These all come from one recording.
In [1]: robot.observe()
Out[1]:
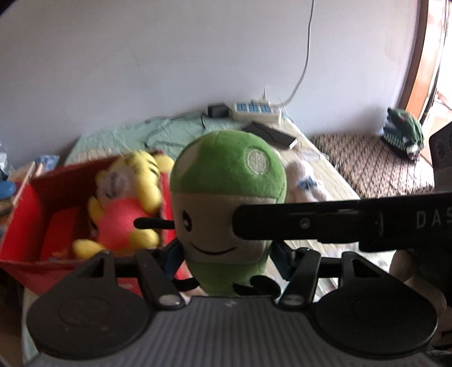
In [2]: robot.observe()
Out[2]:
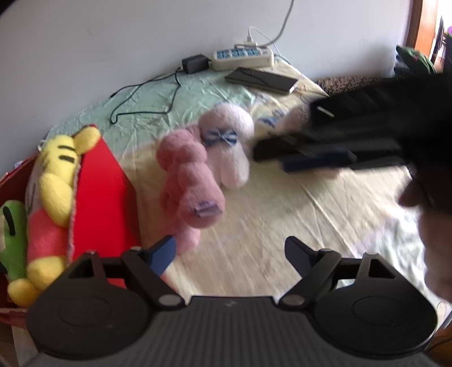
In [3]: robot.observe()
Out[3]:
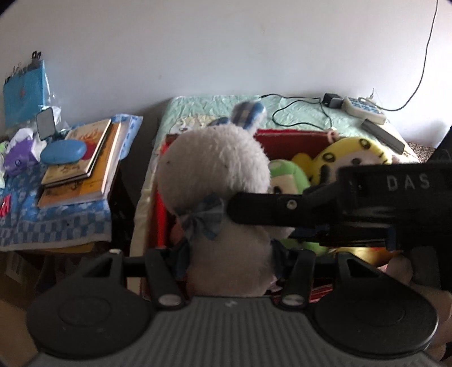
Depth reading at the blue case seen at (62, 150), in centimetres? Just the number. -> 34.1
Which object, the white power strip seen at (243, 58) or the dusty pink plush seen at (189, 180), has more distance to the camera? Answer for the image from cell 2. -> white power strip
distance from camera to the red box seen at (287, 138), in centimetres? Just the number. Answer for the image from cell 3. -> 25.9
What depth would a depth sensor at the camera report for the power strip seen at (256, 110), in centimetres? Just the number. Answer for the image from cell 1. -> 67.4
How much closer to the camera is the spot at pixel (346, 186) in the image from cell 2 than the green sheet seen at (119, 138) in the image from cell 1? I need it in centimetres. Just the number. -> 33.0
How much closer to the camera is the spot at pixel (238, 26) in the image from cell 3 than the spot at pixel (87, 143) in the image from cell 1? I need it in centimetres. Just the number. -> 12.0
